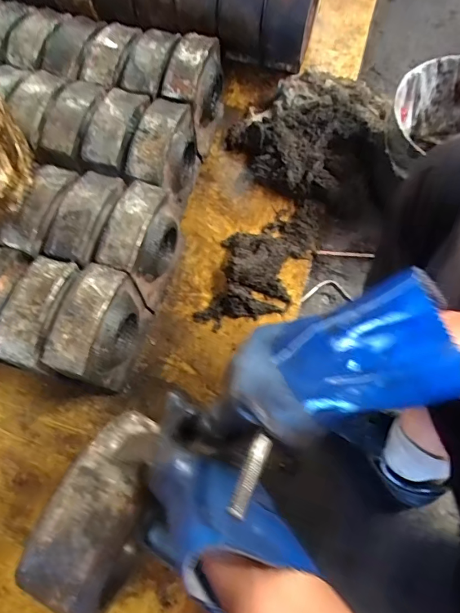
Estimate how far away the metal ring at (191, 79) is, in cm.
81.5
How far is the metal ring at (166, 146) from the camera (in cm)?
75.2
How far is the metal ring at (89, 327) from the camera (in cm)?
65.7
